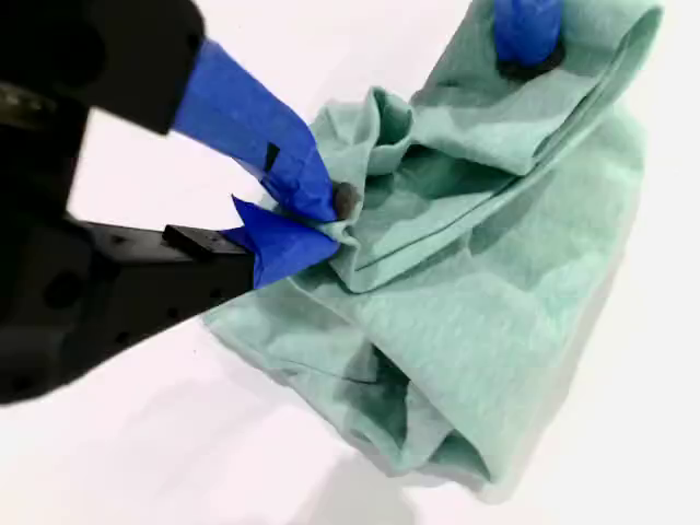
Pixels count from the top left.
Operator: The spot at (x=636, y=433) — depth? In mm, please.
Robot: 128
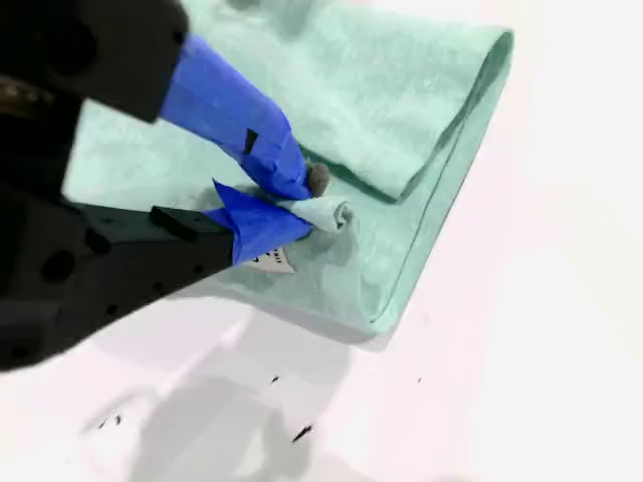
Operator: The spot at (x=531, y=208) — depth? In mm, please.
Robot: 127
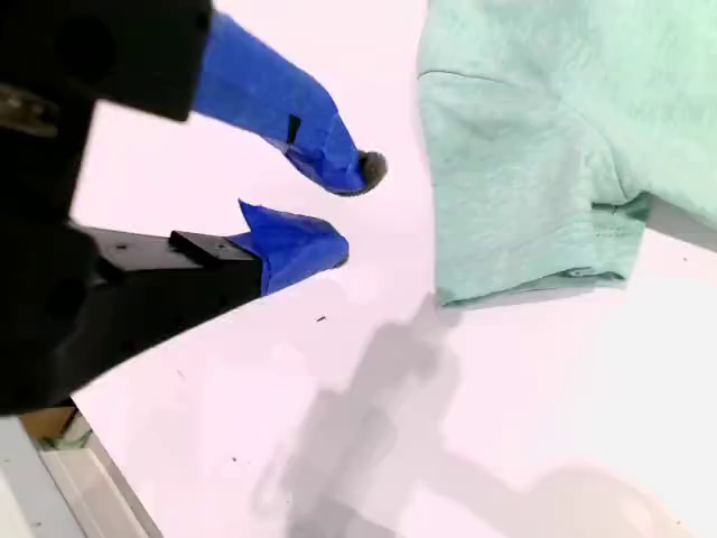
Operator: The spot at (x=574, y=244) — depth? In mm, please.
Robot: 147
